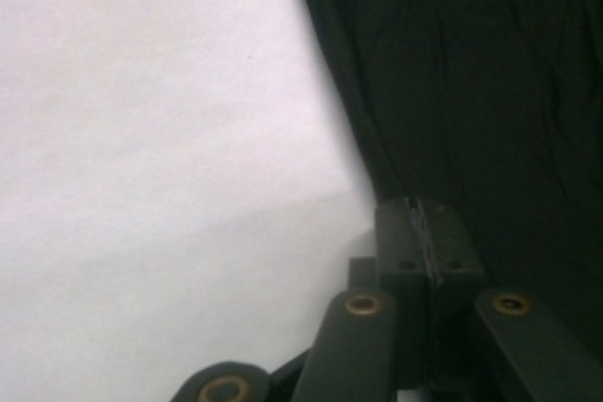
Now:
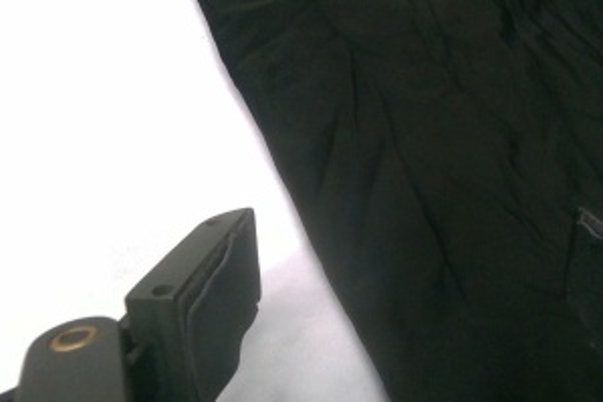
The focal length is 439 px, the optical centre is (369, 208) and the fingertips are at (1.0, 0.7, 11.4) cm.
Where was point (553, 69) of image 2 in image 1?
out of view
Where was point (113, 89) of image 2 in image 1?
out of view
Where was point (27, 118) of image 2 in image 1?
out of view
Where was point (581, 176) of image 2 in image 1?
out of view
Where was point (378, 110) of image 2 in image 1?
[432, 21]
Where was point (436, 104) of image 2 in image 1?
[491, 33]
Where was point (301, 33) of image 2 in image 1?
out of view
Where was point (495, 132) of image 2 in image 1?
[541, 79]
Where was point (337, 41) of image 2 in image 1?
out of view
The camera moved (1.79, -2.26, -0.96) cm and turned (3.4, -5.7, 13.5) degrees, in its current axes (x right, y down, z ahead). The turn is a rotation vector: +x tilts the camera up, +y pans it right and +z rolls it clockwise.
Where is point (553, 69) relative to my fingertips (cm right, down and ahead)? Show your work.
Same point in image 1: out of view, so can't triangulate
Depth by eye ≈ 17.3 cm
Right of the camera = (x - centre x) × depth / focal length = (553 - 369) × 17.3 / 439 = 7.3 cm
Down from the camera = (y - centre y) × depth / focal length = (69 - 208) × 17.3 / 439 = -5.5 cm
From the fingertips = (right, down, depth) - fingertips = (7.3, -5.5, 17.3) - (1.0, 0.7, 11.4) = (6.3, -6.2, 5.9) cm
Between the fingers? no
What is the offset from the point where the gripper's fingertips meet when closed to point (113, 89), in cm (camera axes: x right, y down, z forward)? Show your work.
Same point in image 1: out of view, so can't triangulate
Depth by eye ≈ 13.7 cm
Right of the camera = (x - centre x) × depth / focal length = (113 - 369) × 13.7 / 439 = -8.0 cm
Down from the camera = (y - centre y) × depth / focal length = (89 - 208) × 13.7 / 439 = -3.7 cm
From the fingertips = (right, down, depth) - fingertips = (-8.0, -3.7, 13.7) - (1.0, 0.7, 11.4) = (-9.0, -4.4, 2.3) cm
Between the fingers? no
